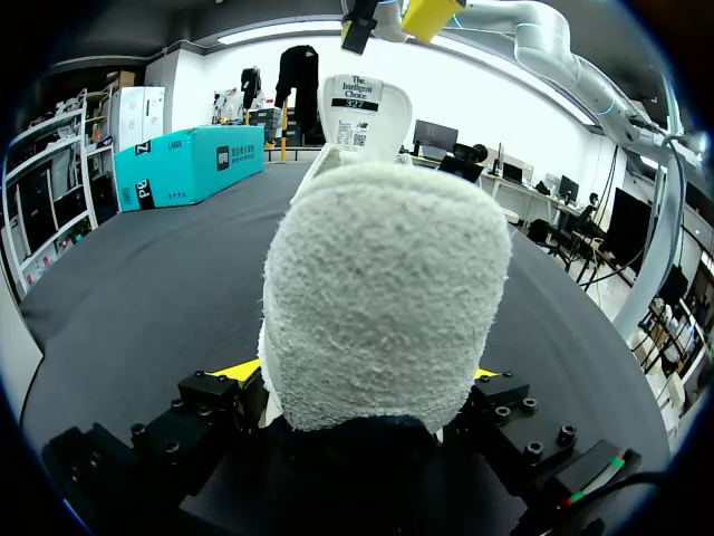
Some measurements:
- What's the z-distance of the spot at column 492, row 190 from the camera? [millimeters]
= 2774
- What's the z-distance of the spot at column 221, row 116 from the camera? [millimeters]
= 2491
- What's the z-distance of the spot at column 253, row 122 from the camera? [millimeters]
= 2217
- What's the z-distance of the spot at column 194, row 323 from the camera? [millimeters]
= 143
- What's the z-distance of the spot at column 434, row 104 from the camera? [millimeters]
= 2451
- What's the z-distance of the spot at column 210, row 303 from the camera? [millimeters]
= 164
